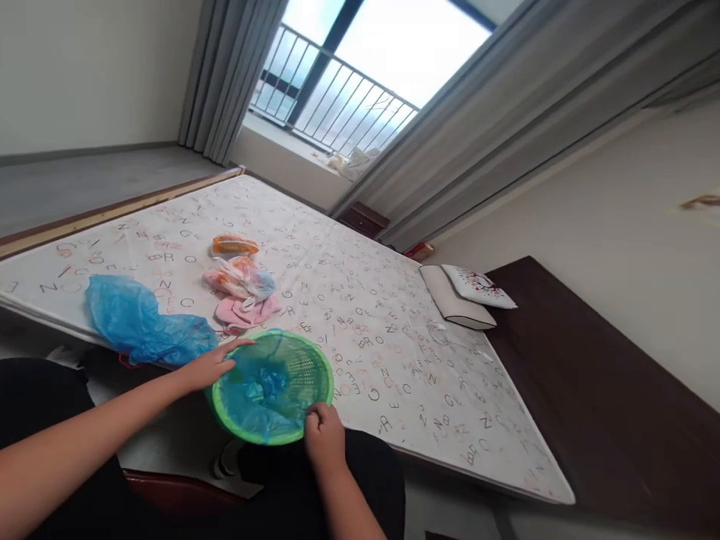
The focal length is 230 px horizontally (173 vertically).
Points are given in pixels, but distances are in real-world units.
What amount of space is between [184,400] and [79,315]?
0.505m

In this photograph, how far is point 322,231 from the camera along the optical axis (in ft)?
4.973

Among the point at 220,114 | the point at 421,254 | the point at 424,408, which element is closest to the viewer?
the point at 424,408

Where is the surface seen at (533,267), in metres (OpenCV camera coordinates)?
(1.200, -0.028, 2.100)

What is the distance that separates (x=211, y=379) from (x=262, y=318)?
38.1 centimetres

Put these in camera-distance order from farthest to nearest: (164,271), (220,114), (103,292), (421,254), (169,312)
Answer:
(421,254)
(220,114)
(164,271)
(169,312)
(103,292)

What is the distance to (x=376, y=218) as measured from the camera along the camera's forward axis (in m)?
2.502

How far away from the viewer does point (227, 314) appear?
63.2 centimetres

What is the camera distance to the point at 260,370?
580 millimetres

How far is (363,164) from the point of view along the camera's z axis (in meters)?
2.203

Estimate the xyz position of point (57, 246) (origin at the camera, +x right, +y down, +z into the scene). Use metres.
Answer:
(-0.874, -0.092, 0.473)

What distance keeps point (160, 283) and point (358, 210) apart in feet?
6.496

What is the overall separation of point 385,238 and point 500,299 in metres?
1.398

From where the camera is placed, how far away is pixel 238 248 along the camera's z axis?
775 millimetres

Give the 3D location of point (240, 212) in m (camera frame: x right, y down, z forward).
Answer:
(-0.621, -0.409, 1.116)

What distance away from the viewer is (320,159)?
7.781ft

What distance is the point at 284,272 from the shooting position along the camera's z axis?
98.7 cm

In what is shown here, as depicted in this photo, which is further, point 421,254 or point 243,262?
point 421,254

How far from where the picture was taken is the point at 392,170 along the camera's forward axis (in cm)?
218.3

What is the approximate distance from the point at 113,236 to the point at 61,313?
0.364 m

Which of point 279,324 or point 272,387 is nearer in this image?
point 272,387

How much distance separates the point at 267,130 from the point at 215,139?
23.75 inches
